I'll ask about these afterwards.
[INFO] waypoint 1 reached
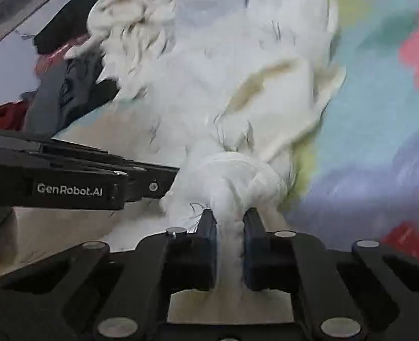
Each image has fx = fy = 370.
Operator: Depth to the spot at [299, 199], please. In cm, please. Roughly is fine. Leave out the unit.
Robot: 23
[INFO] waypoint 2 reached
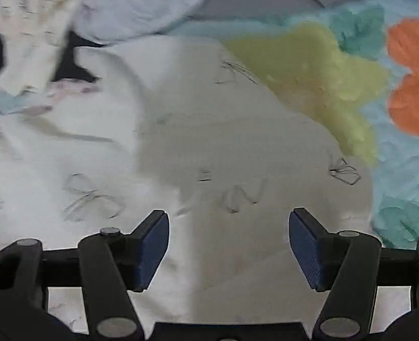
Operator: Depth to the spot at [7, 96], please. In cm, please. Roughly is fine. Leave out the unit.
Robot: 33
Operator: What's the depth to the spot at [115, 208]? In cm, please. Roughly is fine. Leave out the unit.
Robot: 26
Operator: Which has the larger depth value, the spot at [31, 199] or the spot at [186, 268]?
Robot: spot at [31, 199]
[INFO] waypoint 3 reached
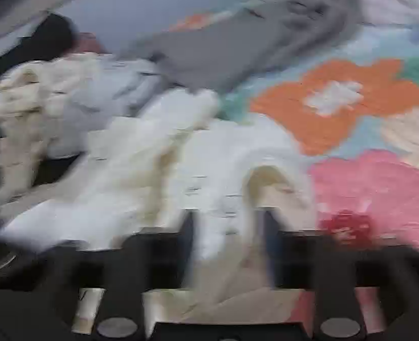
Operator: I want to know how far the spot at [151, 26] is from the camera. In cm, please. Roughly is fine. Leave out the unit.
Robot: 114
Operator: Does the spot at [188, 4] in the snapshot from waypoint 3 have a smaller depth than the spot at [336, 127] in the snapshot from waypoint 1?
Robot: No.
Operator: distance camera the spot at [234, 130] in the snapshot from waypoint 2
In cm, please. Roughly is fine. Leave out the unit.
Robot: 23
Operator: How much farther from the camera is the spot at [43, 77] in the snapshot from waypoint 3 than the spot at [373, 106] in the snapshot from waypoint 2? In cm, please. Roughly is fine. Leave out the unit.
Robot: 33
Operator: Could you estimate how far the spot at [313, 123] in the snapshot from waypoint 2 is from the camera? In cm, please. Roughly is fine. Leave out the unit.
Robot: 23
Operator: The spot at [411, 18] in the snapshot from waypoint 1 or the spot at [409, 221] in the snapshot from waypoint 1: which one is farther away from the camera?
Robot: spot at [411, 18] in the snapshot from waypoint 1
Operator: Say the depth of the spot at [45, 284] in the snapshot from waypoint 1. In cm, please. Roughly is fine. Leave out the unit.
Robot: 8
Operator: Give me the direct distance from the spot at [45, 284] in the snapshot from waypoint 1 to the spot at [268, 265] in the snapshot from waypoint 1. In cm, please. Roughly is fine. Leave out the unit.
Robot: 5
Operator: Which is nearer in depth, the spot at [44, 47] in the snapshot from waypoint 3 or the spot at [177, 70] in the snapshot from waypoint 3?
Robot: spot at [177, 70] in the snapshot from waypoint 3
